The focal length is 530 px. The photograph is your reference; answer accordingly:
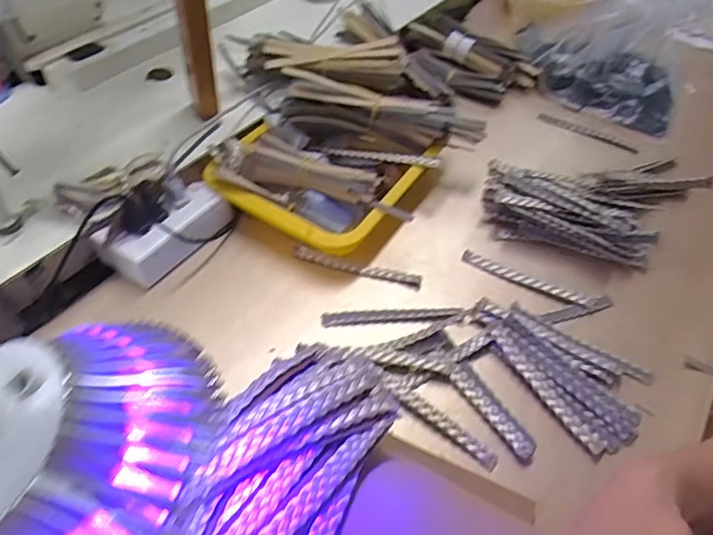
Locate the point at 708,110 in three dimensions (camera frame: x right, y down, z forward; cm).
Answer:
(54.2, -24.1, 82.1)

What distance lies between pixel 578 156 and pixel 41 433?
2.437 ft

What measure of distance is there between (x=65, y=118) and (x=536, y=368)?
0.598 meters

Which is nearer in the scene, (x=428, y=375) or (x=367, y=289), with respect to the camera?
(x=428, y=375)

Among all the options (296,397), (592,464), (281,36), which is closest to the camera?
(296,397)

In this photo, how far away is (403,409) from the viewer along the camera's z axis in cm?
44.9

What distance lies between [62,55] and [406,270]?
520 millimetres

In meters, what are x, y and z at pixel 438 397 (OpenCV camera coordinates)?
(0.071, 0.111, 0.458)

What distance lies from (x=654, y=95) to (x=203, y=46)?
59.5cm

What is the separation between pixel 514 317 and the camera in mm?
495

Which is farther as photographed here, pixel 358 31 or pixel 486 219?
pixel 358 31

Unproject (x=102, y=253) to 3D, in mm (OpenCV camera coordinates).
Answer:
(-255, -14, 536)

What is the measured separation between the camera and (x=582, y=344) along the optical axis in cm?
49.4

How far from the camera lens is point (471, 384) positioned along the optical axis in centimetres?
46.3

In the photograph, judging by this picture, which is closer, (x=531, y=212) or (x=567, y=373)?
(x=567, y=373)

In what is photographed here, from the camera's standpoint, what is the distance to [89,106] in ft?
2.150

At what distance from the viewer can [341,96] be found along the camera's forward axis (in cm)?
61.9

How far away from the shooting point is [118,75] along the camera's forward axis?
0.690 meters

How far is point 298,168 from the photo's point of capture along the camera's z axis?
0.575m

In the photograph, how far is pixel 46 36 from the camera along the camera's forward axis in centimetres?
69.1

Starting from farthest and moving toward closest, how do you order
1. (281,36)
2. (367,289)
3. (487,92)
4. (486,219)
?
(487,92) > (281,36) > (486,219) > (367,289)

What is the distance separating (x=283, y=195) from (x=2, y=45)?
0.403 meters

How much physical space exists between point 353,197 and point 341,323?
13.8 centimetres
